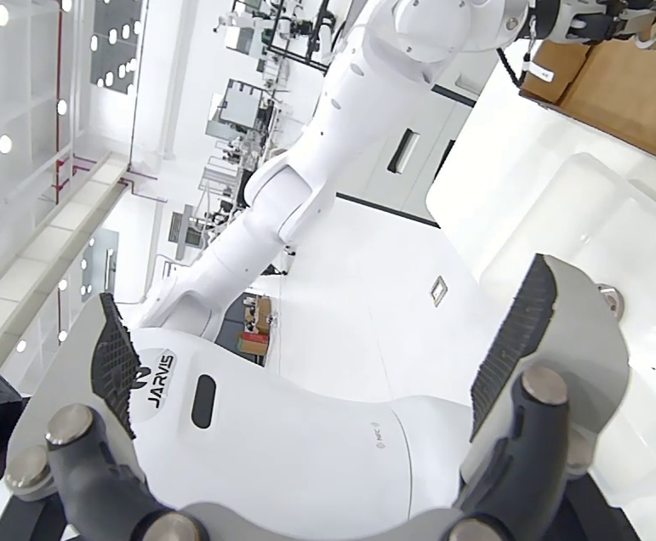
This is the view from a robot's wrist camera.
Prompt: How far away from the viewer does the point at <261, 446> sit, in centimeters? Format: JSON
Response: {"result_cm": 44.0}

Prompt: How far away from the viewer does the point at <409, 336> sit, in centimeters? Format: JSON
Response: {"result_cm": 247.8}

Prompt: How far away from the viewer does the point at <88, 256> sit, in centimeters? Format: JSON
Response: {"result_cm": 574.6}

